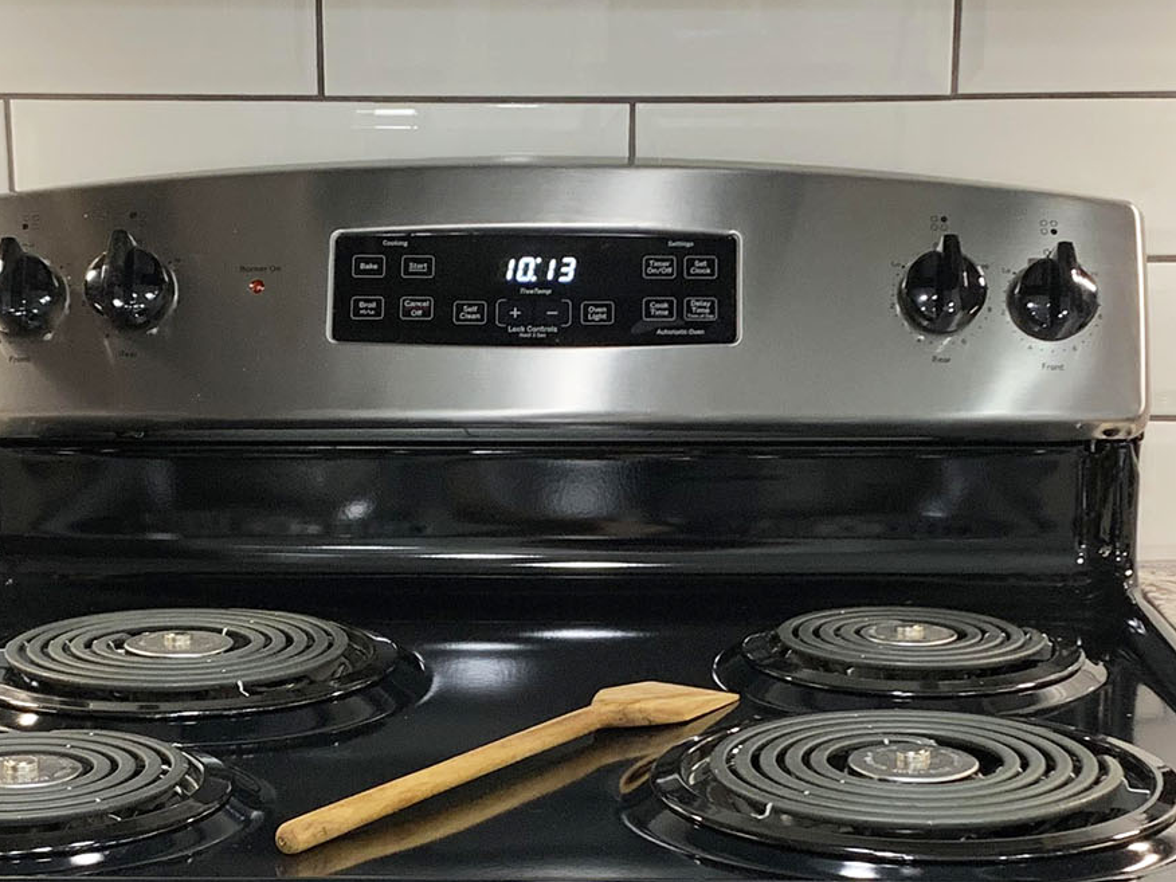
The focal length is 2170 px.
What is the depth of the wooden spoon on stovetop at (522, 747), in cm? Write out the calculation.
Edges: (276, 843), (727, 692)
True size ≈ 23.3 cm
Size in the image = √((727 − 276)² + (843 − 692)²) = 476 px
Depth = focal length × true size / size in the image = 2170 × 23.3 / 476 = 106.2 cm
